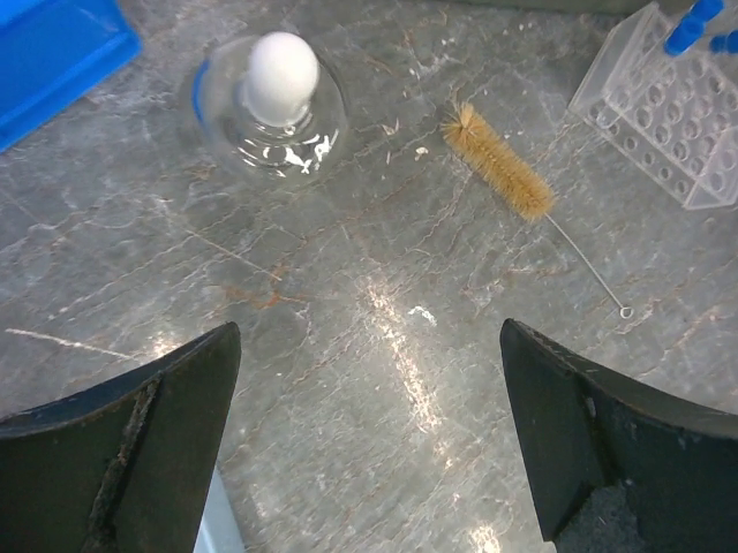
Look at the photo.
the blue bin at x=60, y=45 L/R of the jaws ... left
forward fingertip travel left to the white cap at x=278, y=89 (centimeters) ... 8.7
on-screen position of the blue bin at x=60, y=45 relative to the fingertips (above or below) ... above
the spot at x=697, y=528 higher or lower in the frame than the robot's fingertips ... lower
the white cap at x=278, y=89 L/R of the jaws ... left
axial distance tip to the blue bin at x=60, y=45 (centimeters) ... 12.9
